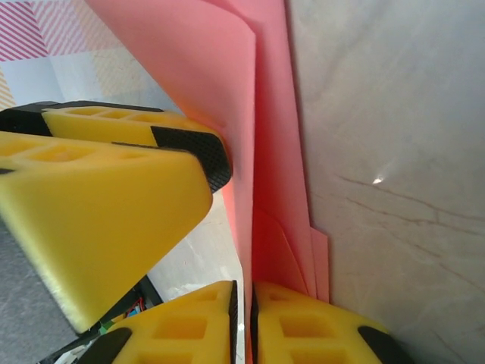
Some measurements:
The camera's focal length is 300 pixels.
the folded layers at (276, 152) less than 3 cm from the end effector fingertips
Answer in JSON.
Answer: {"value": false}
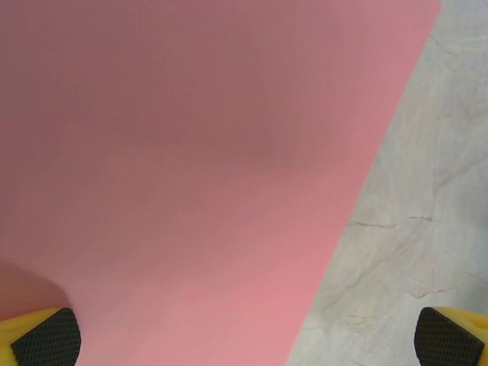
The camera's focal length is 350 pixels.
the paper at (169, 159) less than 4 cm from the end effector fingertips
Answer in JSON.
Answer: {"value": false}
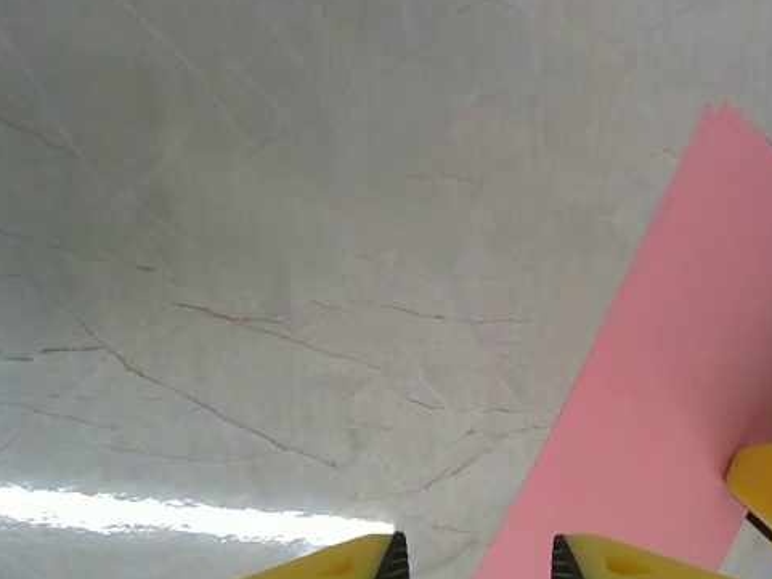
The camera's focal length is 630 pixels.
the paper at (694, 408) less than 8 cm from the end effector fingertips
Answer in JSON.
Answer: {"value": false}
